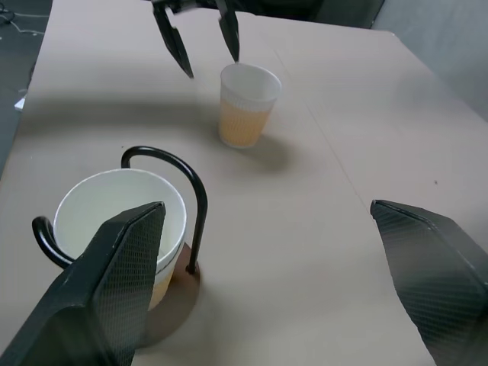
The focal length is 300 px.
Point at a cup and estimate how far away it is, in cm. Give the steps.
Pixel: (249, 88)
Endpoints: (248, 146), (251, 65)
Span in pixels = √((251 - 248)² + (146 - 65)²) = 81 px
Physical span ≈ 9.8 cm
Distance = focal length × physical span / span in pixels = 300 × 9.8 / 81 = 36.3 cm
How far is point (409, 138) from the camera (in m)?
0.50
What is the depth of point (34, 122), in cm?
34.6
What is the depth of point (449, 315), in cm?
6.7
